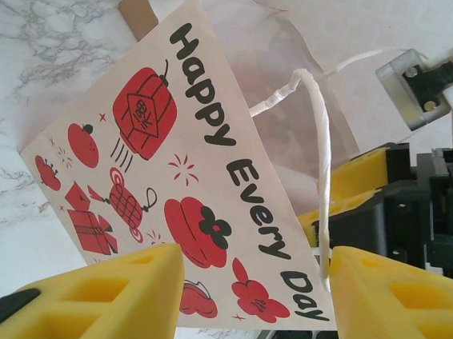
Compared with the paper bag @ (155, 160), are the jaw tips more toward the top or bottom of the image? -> Bottom
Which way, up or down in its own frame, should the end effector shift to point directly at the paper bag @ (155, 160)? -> Down
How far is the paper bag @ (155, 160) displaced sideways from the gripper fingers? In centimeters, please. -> 6.8 centimetres to the left
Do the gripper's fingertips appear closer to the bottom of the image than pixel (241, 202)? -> Yes
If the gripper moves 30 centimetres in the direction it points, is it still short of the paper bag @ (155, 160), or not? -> No
